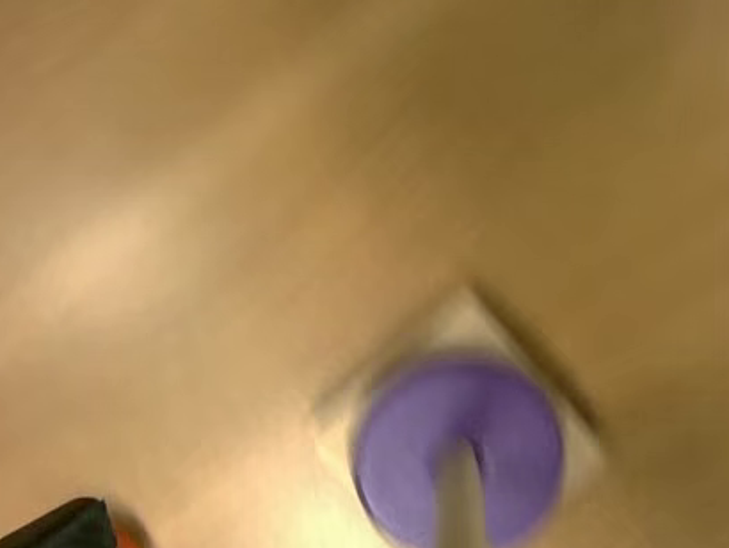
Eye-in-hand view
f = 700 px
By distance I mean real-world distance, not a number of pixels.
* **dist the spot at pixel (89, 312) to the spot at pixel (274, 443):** 9.3 cm
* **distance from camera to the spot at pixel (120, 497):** 29.8 cm
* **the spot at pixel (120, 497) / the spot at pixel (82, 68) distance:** 17.6 cm
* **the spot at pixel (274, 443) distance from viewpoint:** 29.0 cm
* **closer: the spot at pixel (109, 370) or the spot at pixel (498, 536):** the spot at pixel (498, 536)
